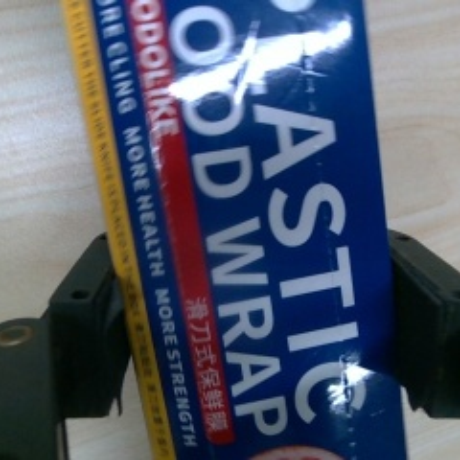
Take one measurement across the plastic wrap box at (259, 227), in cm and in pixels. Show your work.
Actual span ≈ 5.2 cm
Edge pixels: (112, 243), (384, 214)
Apparent span = sqrt((384 - 112)^2 + (243 - 214)^2) = 274 px
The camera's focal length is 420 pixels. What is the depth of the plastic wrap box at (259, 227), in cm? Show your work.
Depth = focal length * actual span / apparent span = 420 * 5.2 / 274 = 8.0 cm
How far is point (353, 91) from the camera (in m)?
0.08
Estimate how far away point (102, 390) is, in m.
0.07
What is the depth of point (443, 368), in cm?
7.2
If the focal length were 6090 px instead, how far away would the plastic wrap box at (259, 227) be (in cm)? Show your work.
Depth = focal length * actual span / apparent span = 6090 * 5.2 / 274 = 115.6 cm
